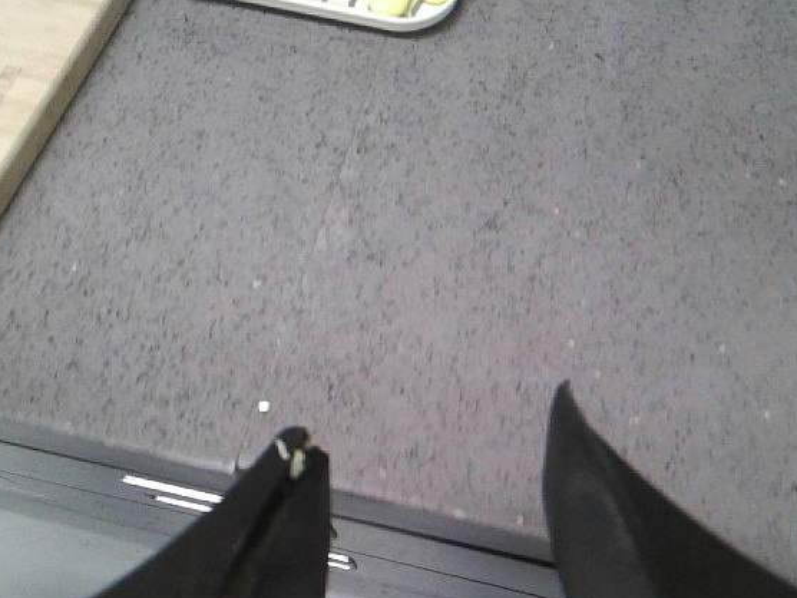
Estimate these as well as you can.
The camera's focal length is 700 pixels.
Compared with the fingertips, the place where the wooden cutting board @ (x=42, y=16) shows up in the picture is higher.
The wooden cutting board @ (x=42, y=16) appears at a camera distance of 403 mm.
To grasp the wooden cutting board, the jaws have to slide left.
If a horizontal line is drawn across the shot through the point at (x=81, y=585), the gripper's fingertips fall above it.
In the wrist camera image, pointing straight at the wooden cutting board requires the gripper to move up.
